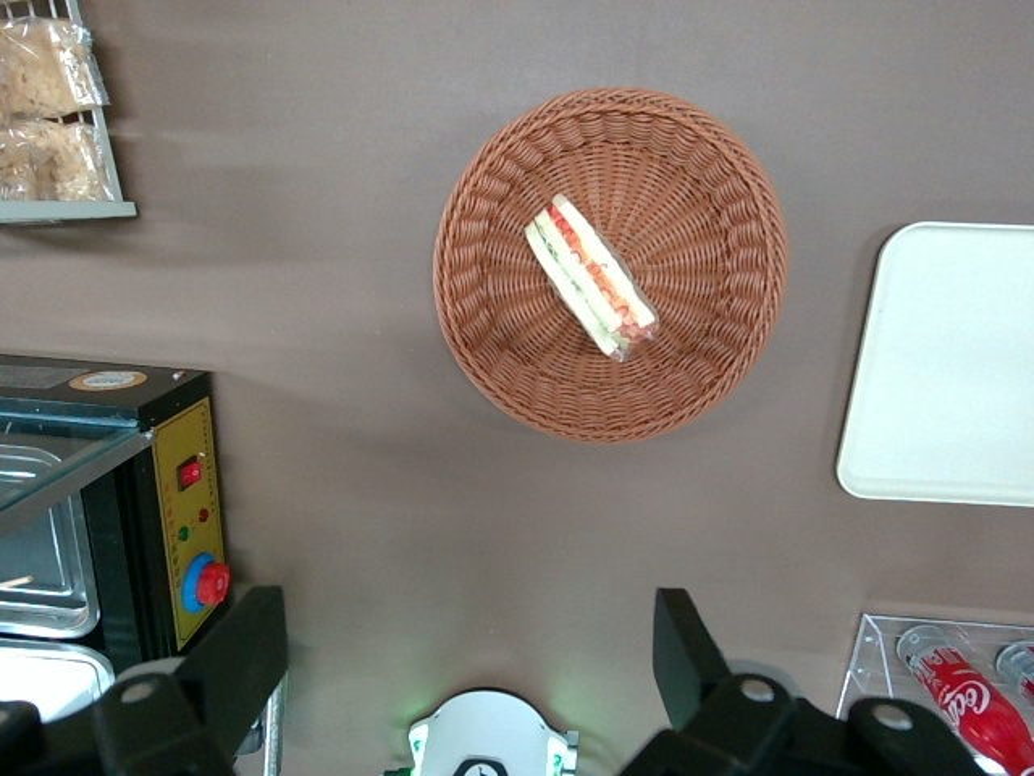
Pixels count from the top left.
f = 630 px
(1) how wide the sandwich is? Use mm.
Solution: The sandwich: about 51 millimeters.
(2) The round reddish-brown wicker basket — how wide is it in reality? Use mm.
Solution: About 291 millimeters across.
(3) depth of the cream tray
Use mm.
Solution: Around 583 millimeters.
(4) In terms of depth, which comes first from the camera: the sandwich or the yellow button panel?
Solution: The sandwich is nearer the lens.
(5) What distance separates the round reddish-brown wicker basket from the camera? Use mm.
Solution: The round reddish-brown wicker basket sits about 575 millimeters away.
